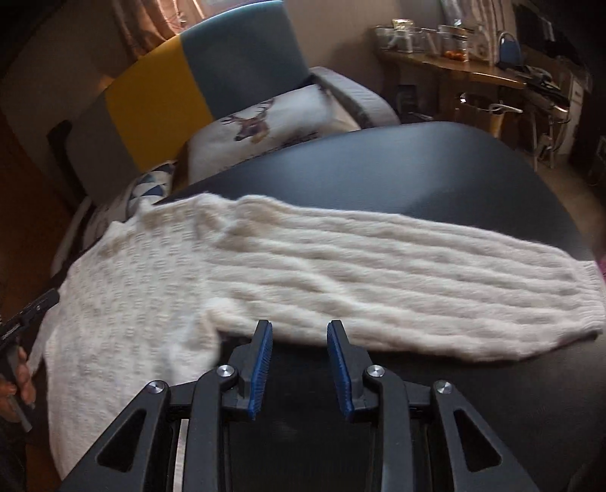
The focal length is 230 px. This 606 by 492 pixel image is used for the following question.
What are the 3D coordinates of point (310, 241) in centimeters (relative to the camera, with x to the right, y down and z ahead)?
(1.0, -2.0, 19.8)

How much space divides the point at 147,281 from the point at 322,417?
0.226 m

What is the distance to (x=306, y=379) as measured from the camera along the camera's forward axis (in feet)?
0.481

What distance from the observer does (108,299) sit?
0.229m

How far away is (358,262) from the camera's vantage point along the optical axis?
17.7 centimetres

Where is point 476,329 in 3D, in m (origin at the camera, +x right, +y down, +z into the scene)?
(0.122, 0.044, 0.121)

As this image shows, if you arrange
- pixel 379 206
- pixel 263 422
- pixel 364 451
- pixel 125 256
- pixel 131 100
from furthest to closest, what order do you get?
pixel 131 100 > pixel 125 256 > pixel 379 206 > pixel 263 422 > pixel 364 451

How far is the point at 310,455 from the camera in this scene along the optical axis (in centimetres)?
11.7

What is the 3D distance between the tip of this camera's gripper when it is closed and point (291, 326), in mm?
34

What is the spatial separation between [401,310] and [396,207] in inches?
3.99

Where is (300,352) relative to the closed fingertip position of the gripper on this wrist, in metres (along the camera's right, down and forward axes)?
(0.001, 0.026, 0.029)

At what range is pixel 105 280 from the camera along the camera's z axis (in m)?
0.248

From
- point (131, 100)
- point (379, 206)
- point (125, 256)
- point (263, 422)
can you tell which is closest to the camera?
point (263, 422)

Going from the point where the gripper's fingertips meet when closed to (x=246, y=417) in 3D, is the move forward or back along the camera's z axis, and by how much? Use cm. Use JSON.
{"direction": "back", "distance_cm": 6.4}

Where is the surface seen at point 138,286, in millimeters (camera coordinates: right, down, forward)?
(-186, 25, 227)

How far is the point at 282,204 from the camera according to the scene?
22.3 cm

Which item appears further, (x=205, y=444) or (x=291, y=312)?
(x=291, y=312)

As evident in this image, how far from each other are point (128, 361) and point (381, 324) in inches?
9.38

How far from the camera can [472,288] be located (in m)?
0.139

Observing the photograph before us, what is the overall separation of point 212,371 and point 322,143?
30.2 centimetres

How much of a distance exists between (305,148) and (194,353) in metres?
0.279

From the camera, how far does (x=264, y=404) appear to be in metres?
0.144

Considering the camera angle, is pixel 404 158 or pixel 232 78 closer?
pixel 404 158

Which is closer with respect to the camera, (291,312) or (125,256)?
(291,312)

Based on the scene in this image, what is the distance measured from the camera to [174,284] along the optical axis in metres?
0.215

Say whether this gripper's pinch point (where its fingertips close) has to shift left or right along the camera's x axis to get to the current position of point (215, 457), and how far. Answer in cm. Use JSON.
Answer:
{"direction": "left", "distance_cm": 2.2}

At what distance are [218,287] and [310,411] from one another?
0.127 m
